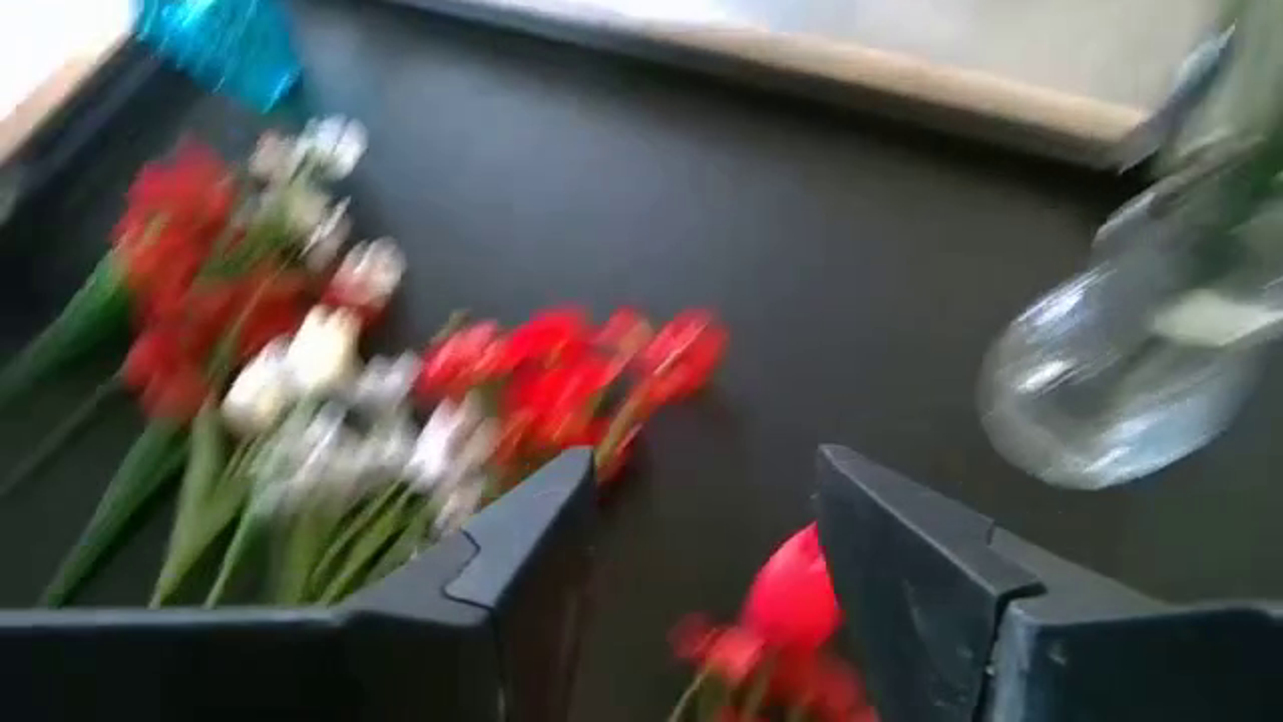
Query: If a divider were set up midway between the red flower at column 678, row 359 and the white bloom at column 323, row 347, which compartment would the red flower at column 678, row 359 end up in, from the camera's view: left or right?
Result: right
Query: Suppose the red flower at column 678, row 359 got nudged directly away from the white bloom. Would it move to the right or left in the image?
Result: right
